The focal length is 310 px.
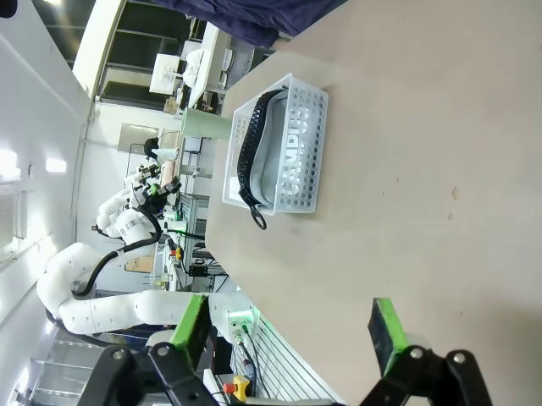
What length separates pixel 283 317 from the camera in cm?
52.5

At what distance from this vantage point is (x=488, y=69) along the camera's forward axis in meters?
0.211

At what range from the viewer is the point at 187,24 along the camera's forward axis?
15.296 feet

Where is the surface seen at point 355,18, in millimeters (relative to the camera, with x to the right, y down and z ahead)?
(131, -299, 403)

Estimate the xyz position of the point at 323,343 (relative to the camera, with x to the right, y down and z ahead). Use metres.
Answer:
(0.074, 0.194, 0.408)

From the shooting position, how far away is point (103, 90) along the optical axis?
466.8 centimetres

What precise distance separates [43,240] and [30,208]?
699mm

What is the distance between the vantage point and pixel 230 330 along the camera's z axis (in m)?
0.985

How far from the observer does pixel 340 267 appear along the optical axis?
0.397 m

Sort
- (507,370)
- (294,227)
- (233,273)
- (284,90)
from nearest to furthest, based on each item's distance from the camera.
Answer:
(507,370)
(284,90)
(294,227)
(233,273)

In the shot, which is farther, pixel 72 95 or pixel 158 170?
pixel 72 95

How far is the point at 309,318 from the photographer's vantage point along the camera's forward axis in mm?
449

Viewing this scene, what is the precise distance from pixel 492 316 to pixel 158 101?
19.044 feet

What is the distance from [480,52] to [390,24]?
0.506ft

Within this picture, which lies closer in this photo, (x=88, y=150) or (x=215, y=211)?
(x=215, y=211)

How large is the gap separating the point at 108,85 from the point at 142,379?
19.385 ft

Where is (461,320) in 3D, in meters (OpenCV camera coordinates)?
(0.168, 0.100, 0.223)

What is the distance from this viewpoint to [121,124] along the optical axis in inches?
194.58

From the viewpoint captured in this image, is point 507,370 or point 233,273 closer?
point 507,370

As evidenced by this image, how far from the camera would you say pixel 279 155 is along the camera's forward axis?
0.484 meters

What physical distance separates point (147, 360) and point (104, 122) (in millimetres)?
5796

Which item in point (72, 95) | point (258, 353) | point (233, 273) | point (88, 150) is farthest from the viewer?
point (88, 150)

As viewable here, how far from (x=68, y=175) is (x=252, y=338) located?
452.2 cm
